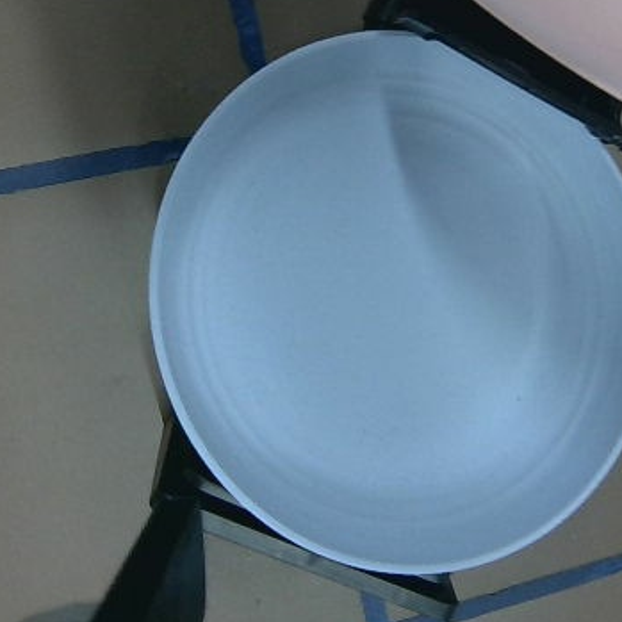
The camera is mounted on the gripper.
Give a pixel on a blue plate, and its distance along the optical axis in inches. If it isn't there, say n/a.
(396, 305), 13.5 inches
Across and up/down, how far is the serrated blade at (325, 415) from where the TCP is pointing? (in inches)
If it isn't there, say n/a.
n/a
